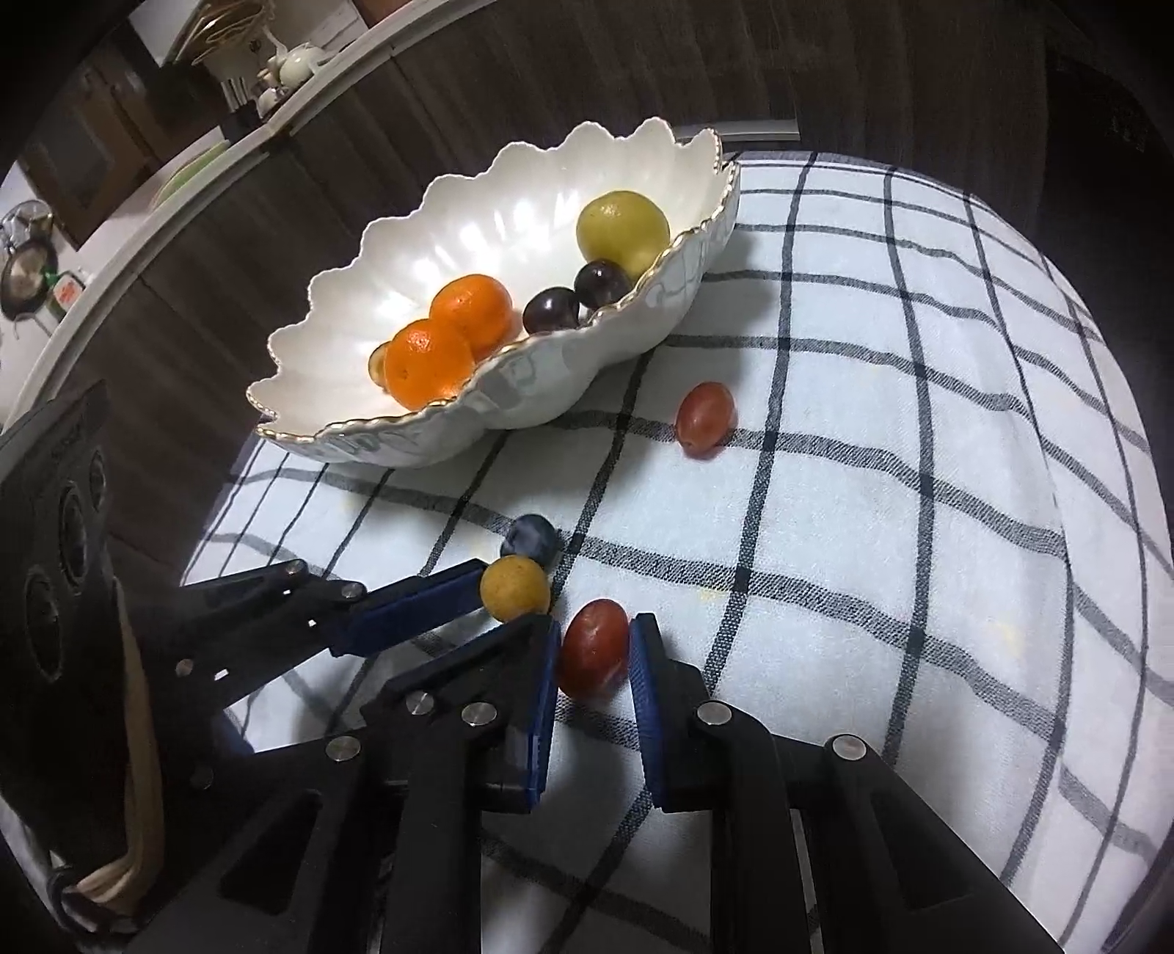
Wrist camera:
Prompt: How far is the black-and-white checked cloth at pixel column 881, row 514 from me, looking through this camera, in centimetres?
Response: about 12.2 centimetres

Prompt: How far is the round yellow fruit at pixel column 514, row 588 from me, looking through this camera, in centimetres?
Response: about 13.2 centimetres

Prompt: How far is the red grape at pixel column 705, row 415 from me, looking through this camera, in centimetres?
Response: about 15.2 centimetres

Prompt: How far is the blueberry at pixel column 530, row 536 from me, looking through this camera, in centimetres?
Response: about 15.1 centimetres

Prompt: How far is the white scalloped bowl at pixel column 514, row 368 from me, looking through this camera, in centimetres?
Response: about 11.8 centimetres

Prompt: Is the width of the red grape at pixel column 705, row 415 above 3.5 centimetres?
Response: no

